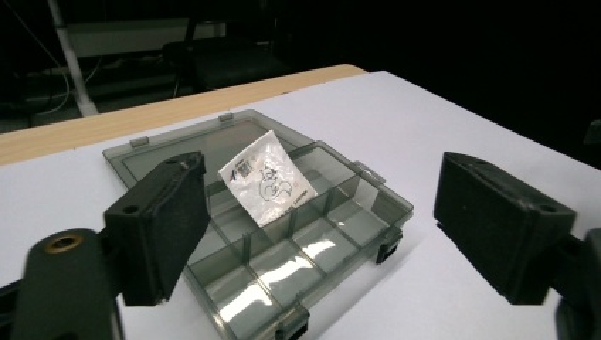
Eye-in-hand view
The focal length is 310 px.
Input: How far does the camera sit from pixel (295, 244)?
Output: 28.6 cm.
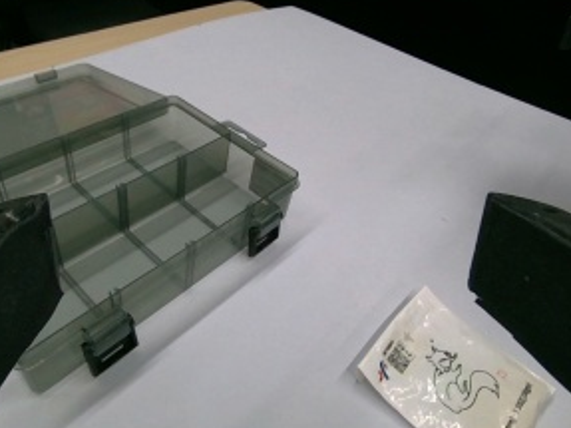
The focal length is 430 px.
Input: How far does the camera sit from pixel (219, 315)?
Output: 24.8 cm.
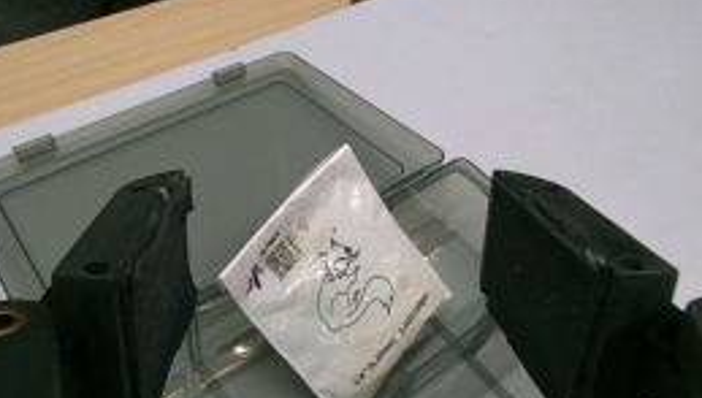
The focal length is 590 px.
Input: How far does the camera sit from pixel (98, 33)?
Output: 39.2 cm.
